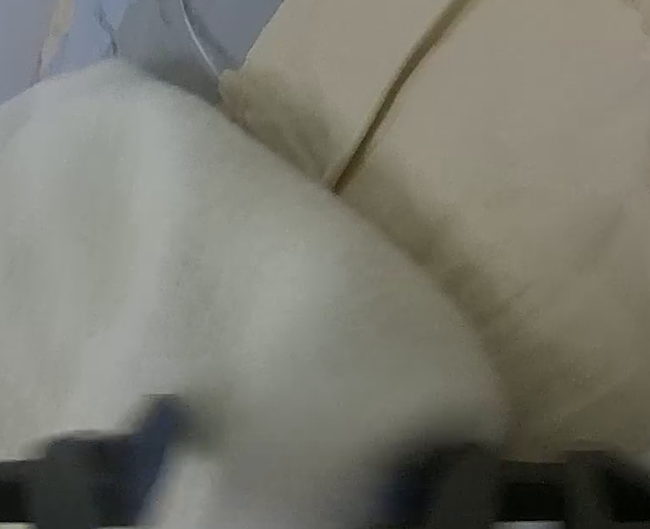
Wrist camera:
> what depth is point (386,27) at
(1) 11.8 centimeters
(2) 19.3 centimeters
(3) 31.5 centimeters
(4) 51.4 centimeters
2
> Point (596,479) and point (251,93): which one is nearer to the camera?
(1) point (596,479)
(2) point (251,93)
1
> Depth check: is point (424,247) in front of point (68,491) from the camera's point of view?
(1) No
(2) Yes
1
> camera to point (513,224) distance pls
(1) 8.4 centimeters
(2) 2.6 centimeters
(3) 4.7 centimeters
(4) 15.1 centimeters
4
